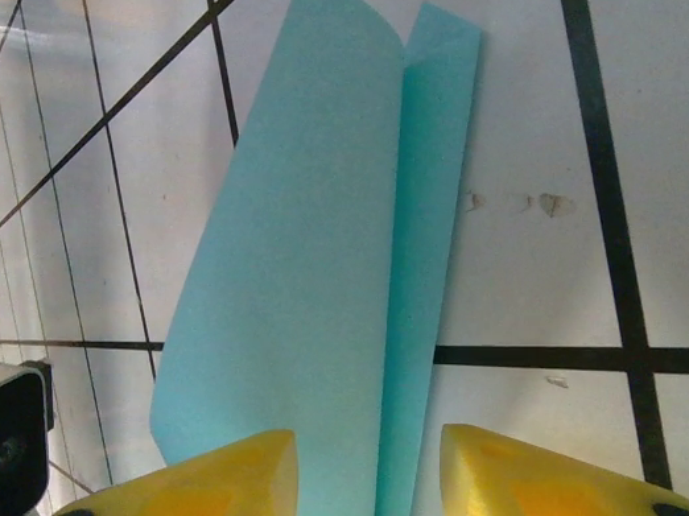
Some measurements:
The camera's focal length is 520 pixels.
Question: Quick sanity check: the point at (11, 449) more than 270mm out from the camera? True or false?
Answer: false

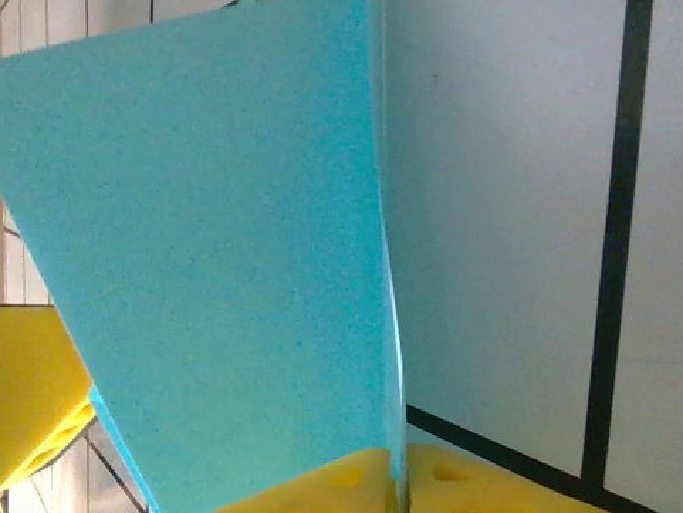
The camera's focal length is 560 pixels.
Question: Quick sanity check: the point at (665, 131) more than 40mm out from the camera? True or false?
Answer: true

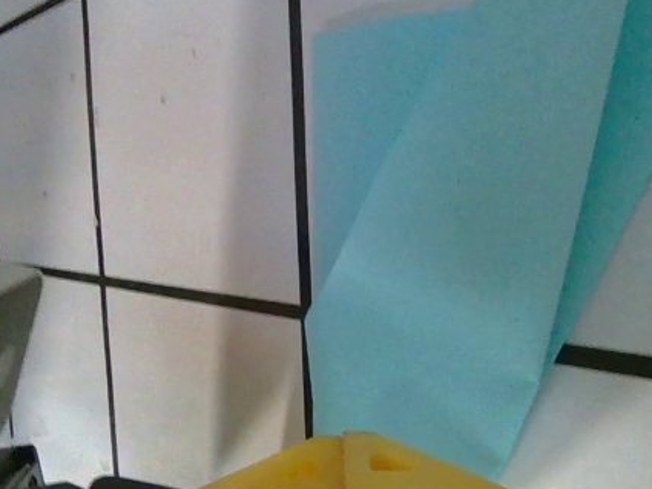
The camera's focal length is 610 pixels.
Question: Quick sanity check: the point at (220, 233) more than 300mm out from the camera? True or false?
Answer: false

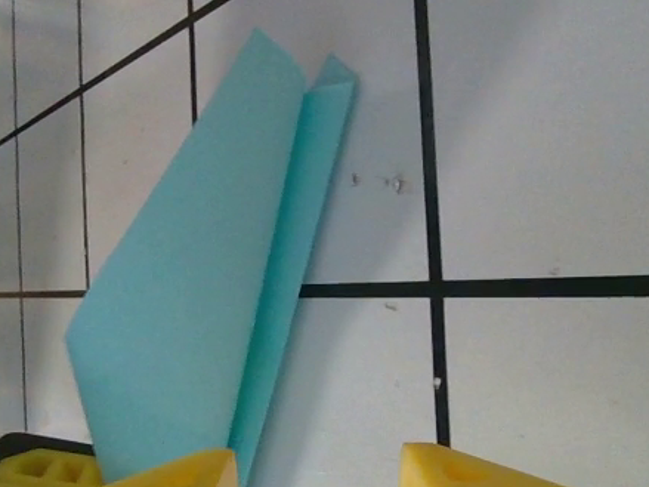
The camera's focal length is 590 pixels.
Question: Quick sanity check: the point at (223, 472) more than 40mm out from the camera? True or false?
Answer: true

